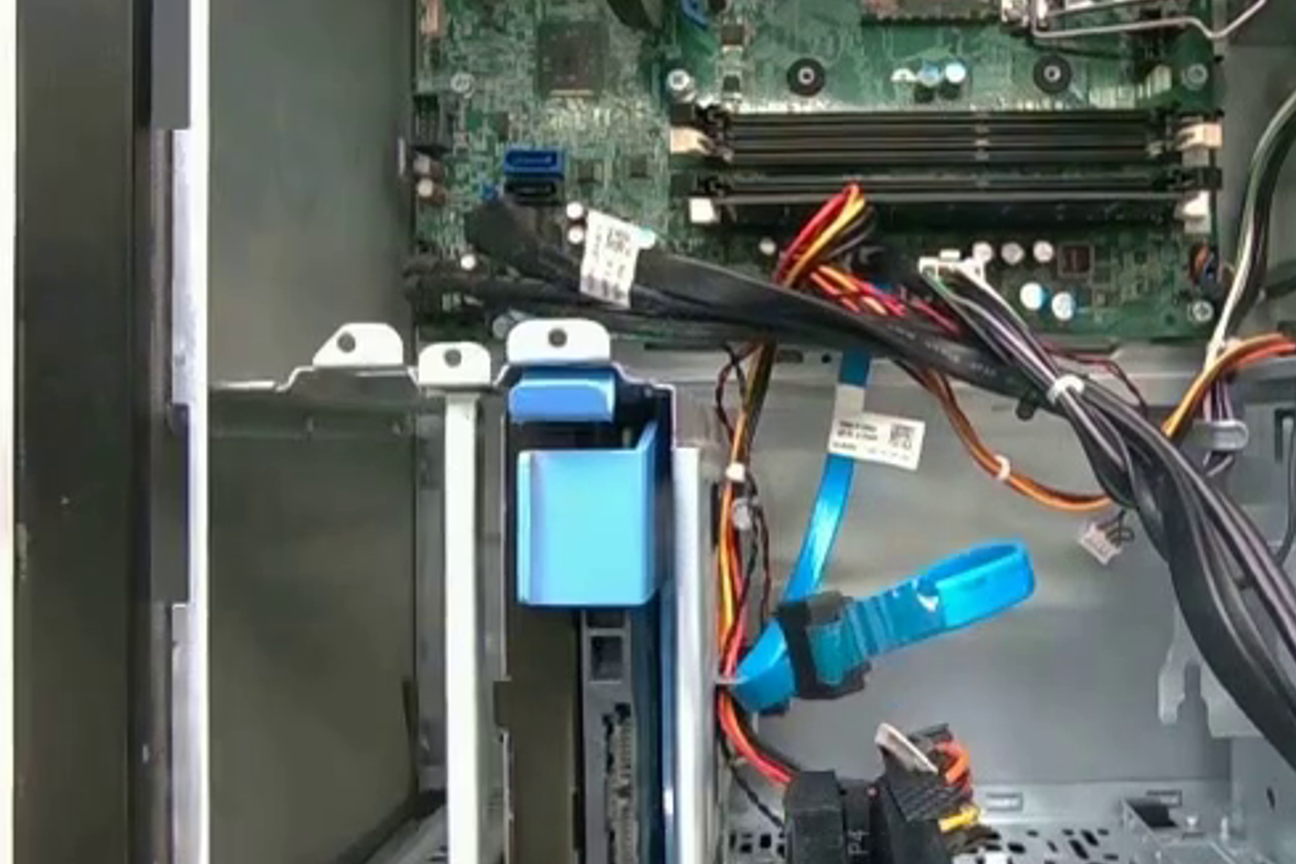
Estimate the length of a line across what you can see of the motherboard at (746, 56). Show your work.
Physical size ~ 24.3 cm
Edge pixels: (417, 56), (1212, 56)
Size in pixels = 1212 - 417 = 795 px
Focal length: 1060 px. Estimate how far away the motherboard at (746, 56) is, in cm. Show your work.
Depth = focal length * physical size / size in pixels = 1060 * 24.3 / 795 = 32.4 cm
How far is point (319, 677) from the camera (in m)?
0.258
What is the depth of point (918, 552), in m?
0.334
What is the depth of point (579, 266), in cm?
25.4
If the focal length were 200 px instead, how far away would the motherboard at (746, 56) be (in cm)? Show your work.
Depth = focal length * physical size / size in pixels = 200 * 24.3 / 795 = 6.1 cm
